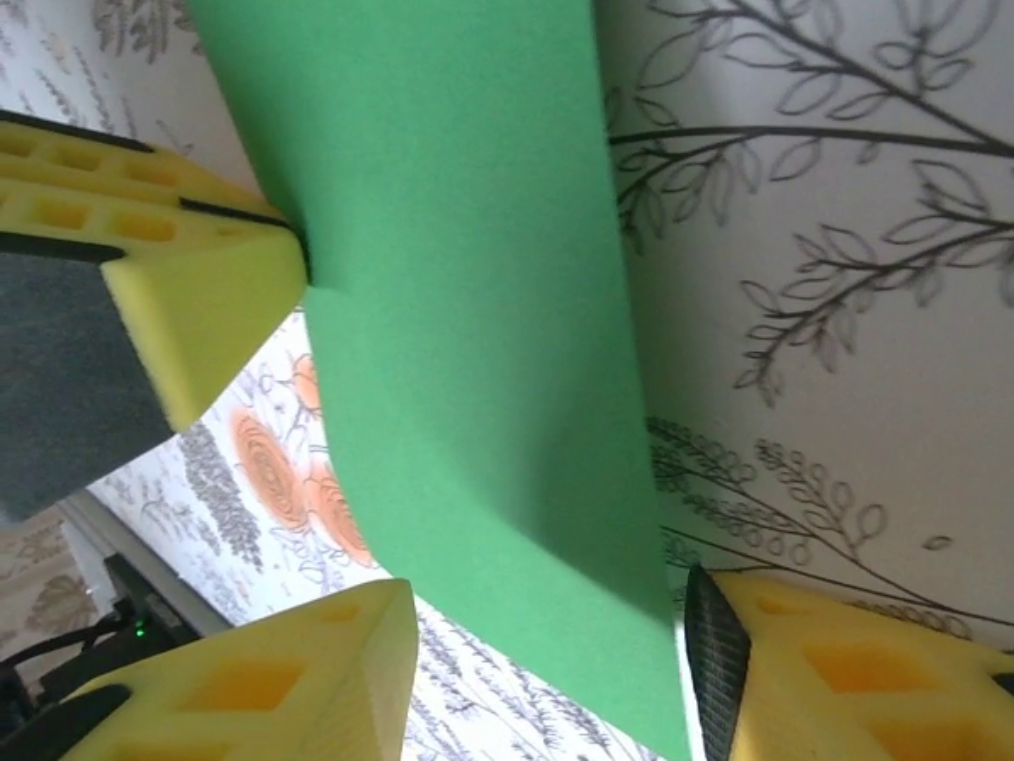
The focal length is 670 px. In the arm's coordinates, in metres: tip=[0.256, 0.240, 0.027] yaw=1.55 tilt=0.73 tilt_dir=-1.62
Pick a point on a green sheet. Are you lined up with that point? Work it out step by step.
Green sheet: at (413, 89)
Spot straight below the gripper: (611, 557)
Offset right in the picture ~ -0.035 m
Offset up in the picture ~ 0.066 m
Picture right, in the arm's axes = (cos(yaw), sin(yaw)) = (cos(1.55), sin(1.55)) = (0.021, 1.000)
Picture up, in the arm's axes = (-sin(yaw), cos(yaw)) = (-1.000, 0.021)
Move = offset right * picture right + offset up * picture up = -0.035 * (0.021, 1.000) + 0.066 * (-1.000, 0.021) = (-0.067, -0.034) m
Target = tip + move = (0.256, 0.240) + (-0.067, -0.034) = (0.189, 0.206) m
Distance to move = sqrt((-0.067)**2 + (-0.034)**2) = 0.075 m
Lined up (within 0.02 m)? 0.075 >= 0.02, so no
